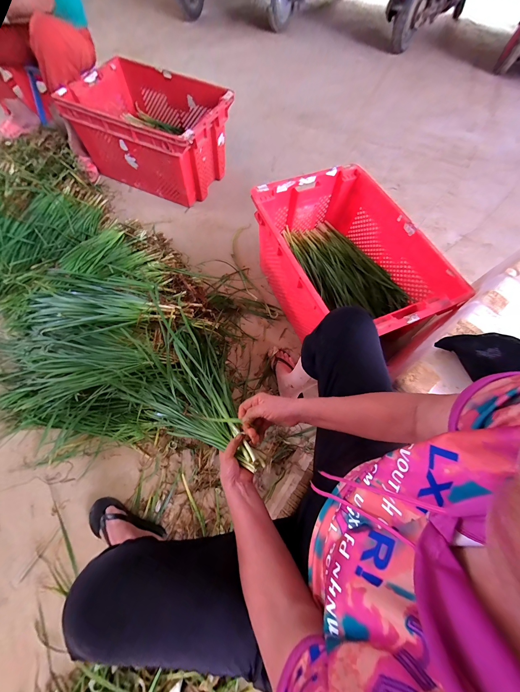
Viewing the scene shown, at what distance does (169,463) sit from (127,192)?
1.20 metres

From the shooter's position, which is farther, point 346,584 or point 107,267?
point 107,267

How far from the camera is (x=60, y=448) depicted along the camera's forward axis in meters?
0.75

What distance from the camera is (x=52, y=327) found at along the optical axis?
0.75 m

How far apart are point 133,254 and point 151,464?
69.4 centimetres

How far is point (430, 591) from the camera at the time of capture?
0.559ft

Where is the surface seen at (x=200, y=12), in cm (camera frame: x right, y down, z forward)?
(-36.6, -206.7, 154.1)

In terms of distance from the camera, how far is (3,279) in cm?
89.5

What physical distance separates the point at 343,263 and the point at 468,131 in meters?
1.64

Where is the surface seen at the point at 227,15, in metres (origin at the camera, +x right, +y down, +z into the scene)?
(-0.197, -2.024, 1.523)

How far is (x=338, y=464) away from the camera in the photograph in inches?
18.31

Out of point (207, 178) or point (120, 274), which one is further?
point (207, 178)

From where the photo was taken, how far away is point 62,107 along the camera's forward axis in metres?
0.91

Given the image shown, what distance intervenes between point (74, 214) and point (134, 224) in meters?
0.34

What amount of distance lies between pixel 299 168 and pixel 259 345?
1.08m

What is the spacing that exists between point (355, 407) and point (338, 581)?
23.2 cm

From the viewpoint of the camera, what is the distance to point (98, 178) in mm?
1157

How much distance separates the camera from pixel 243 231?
1095 mm

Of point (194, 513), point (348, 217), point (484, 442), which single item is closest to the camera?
point (484, 442)

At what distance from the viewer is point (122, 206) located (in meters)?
1.12

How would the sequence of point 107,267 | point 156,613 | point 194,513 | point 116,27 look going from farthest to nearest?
point 116,27 > point 107,267 > point 194,513 > point 156,613

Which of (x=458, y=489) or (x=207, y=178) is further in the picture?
(x=207, y=178)

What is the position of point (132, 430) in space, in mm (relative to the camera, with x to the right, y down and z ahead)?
(-392, 259, 763)
